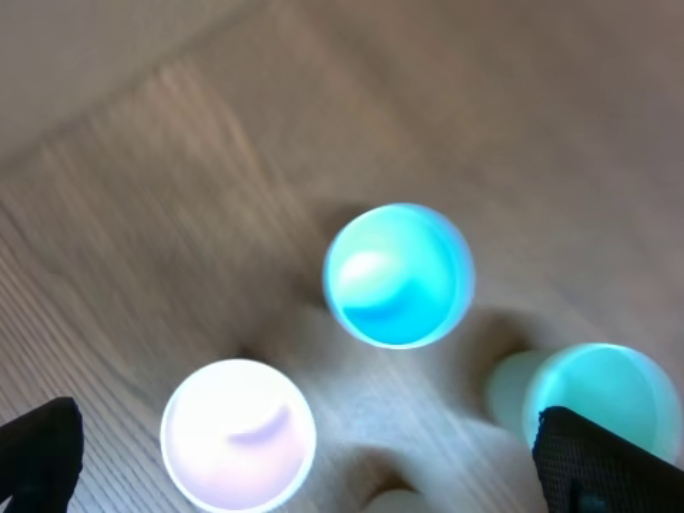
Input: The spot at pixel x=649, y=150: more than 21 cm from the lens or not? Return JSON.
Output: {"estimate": true}
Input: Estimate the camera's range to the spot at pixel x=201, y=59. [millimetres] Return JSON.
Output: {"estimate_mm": 347}
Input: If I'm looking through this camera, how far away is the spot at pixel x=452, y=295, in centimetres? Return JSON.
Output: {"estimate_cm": 25.8}
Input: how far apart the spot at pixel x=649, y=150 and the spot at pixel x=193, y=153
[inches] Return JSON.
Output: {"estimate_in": 13.9}
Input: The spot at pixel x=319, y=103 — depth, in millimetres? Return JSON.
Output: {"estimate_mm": 352}
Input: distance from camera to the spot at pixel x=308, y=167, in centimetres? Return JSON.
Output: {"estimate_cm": 34.3}
